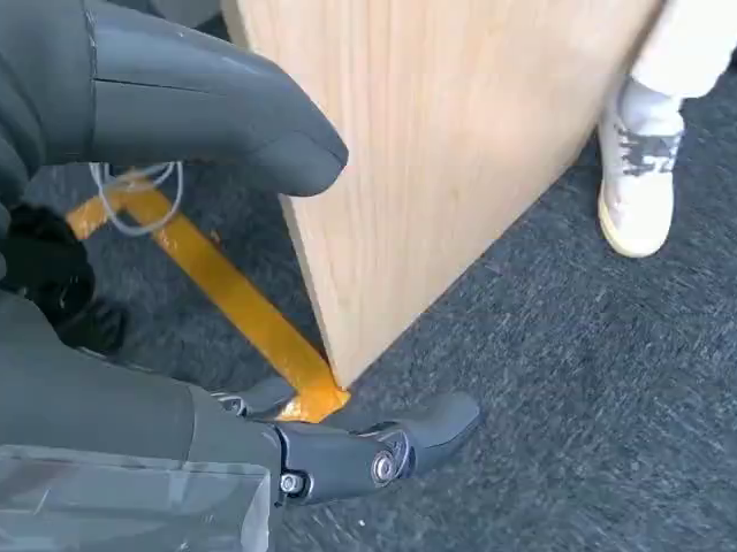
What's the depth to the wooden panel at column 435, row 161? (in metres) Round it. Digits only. 0.44
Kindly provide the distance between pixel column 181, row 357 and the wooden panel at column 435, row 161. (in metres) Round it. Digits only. 0.53
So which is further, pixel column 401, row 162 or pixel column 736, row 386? pixel column 736, row 386
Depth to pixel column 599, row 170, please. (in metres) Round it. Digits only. 0.90
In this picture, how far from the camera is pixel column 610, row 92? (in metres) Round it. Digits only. 0.75
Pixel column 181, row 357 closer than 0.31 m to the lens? nope
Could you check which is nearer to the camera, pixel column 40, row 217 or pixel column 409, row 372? pixel column 40, row 217
